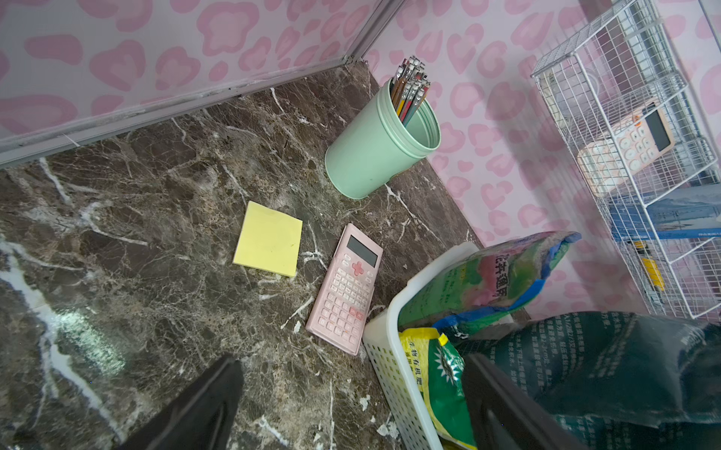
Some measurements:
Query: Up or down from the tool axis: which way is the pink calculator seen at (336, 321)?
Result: Down
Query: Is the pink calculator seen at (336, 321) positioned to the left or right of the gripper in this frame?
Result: Left
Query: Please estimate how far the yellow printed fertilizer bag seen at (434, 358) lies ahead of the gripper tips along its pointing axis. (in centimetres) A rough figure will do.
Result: 12 centimetres
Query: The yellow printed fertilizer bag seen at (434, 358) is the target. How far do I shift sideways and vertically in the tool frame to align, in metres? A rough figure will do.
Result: Right 0.09 metres, down 0.15 metres
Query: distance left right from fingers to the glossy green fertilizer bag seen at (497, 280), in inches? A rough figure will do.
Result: Right 6 inches
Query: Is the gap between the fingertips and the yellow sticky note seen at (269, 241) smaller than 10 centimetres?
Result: Nope
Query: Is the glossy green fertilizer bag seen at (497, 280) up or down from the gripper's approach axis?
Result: Down
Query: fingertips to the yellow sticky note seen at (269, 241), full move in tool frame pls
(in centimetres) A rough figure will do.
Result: Left 10 centimetres, down 7 centimetres, forward 21 centimetres
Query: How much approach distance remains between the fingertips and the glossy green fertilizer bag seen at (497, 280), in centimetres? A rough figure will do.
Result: 14 centimetres
